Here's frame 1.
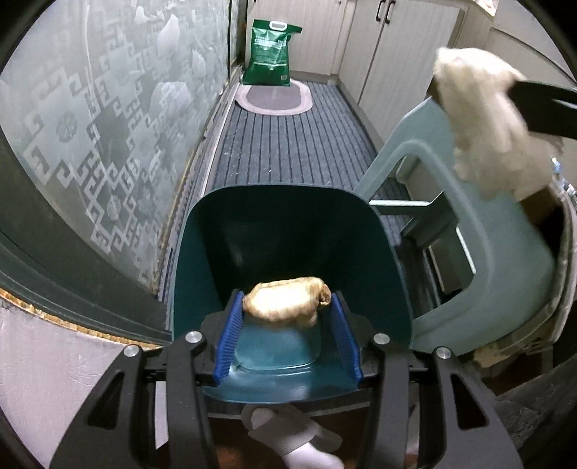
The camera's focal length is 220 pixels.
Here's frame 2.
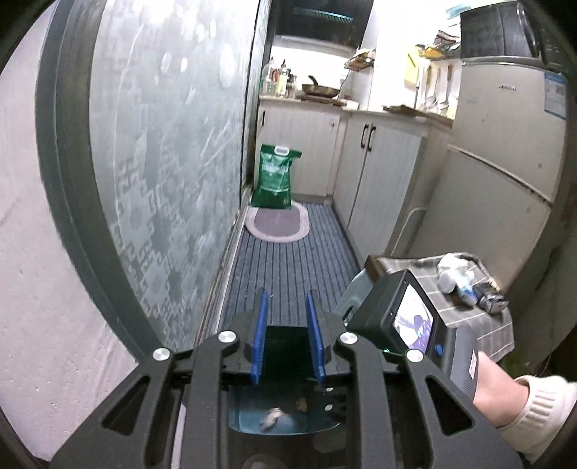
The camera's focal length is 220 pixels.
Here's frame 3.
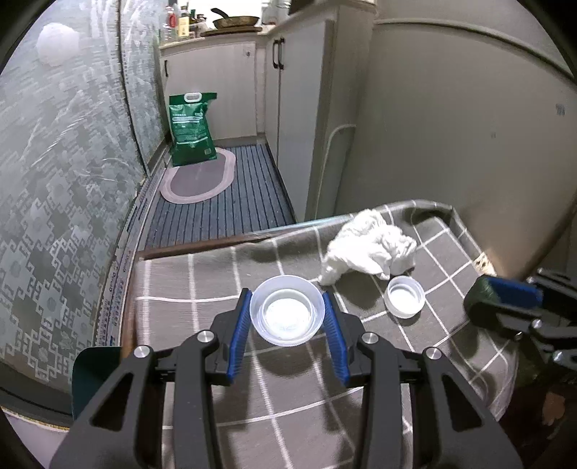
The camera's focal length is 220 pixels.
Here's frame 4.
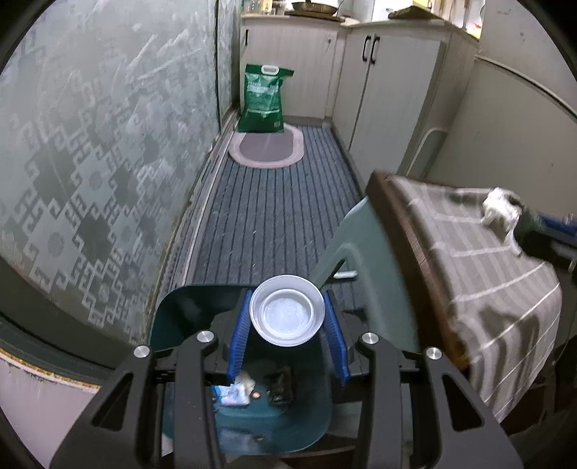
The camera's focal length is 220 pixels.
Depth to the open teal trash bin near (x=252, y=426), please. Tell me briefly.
Looks like 35.6 cm.
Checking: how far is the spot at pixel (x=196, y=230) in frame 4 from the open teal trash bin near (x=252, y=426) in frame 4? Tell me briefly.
Around 56.1 cm, point to point.
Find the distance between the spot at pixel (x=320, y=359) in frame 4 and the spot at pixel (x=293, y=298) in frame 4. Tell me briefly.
Roughly 17.9 cm in a straight line.
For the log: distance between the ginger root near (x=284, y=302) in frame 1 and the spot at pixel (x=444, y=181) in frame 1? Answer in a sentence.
They're about 18.2 cm apart.
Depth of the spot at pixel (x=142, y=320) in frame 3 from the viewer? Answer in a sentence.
The spot at pixel (x=142, y=320) in frame 3 sits about 10.8 cm away.
